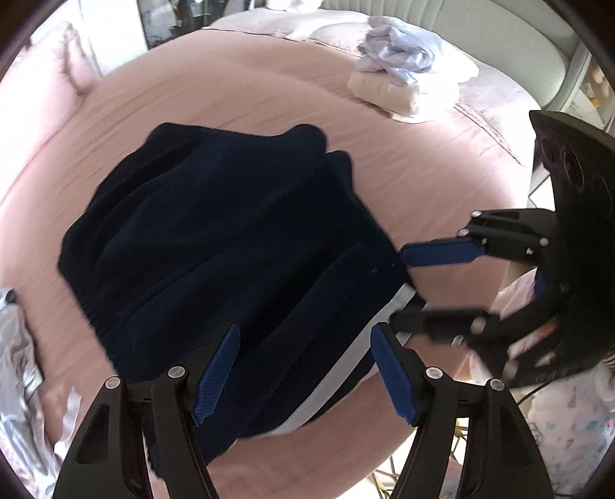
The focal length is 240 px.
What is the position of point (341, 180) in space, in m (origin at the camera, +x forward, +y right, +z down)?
(0.207, 0.035, -0.073)

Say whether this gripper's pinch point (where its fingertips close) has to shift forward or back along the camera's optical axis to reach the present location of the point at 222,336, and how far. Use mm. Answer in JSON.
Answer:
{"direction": "back", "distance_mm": 34}

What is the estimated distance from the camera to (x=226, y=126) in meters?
0.24

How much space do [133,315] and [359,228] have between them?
19.2cm

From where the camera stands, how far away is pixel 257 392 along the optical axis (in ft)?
0.43

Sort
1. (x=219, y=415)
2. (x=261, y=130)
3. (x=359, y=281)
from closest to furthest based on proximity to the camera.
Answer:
(x=219, y=415)
(x=359, y=281)
(x=261, y=130)

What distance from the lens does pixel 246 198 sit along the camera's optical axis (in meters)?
0.19

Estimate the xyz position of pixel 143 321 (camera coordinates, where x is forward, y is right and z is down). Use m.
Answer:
(0.137, -0.114, 0.043)

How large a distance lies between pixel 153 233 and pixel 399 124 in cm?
33.1

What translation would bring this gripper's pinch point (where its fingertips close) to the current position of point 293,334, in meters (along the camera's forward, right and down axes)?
(0.017, -0.006, 0.013)

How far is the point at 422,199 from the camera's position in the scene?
22.3 centimetres

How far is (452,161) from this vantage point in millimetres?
261

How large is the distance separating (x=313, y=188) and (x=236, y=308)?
4.65 inches

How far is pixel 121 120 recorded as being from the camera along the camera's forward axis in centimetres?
24.9

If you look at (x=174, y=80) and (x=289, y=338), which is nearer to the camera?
(x=289, y=338)

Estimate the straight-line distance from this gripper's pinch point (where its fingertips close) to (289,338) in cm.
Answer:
2.4

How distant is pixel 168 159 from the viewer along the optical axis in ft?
0.67

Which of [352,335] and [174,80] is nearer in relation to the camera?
[352,335]

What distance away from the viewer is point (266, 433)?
12.5cm

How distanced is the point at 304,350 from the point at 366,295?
0.06 meters

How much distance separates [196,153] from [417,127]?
30.2 cm

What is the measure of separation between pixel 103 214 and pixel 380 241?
26.4 centimetres

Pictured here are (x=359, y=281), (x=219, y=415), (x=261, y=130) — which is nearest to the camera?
(x=219, y=415)

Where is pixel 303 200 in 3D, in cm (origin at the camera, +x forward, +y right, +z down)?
(19.4, 0.0, -5.0)

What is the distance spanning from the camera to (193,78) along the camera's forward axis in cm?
29.8

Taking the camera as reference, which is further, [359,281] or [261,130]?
[261,130]

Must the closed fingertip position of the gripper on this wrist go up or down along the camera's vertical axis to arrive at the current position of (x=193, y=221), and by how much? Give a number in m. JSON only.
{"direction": "up", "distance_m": 0.066}
